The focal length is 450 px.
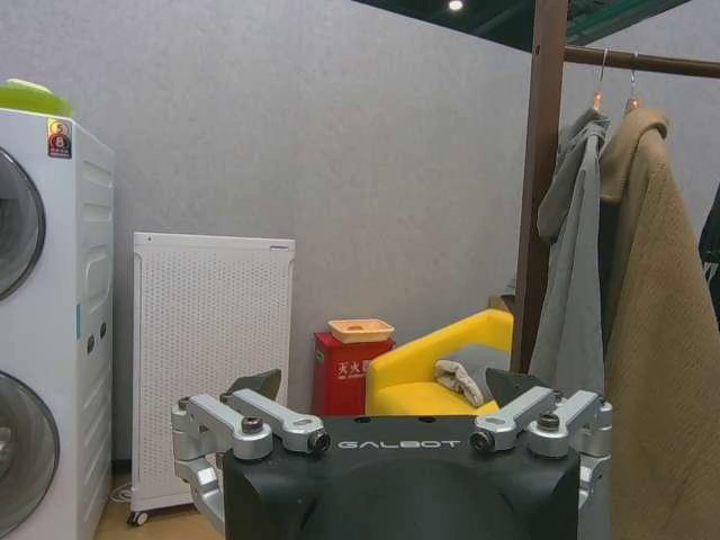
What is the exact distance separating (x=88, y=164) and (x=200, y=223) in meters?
0.669

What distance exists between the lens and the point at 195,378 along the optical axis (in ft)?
5.339

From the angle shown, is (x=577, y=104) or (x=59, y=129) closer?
(x=59, y=129)

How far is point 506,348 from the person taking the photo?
2.111m

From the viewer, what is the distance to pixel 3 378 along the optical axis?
114.4 centimetres

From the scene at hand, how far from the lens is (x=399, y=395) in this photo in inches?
77.16

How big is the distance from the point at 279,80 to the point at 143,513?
6.118 feet

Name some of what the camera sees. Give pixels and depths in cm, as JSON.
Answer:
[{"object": "yellow seat", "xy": [414, 398], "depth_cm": 193.1}]

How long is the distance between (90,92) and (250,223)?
0.796 meters

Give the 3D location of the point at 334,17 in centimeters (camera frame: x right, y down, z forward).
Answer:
(-12.8, -121.7, 208.7)

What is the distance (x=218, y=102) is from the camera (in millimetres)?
1924

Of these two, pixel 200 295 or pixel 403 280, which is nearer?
pixel 200 295

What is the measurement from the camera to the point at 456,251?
2.509 metres

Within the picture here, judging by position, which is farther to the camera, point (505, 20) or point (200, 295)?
point (505, 20)

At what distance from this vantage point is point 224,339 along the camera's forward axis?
165.6cm

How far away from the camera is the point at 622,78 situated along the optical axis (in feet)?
7.245

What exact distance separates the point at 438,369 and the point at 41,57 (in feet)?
6.733

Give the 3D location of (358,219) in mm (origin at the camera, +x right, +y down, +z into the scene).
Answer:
(-17, -276, 2250)
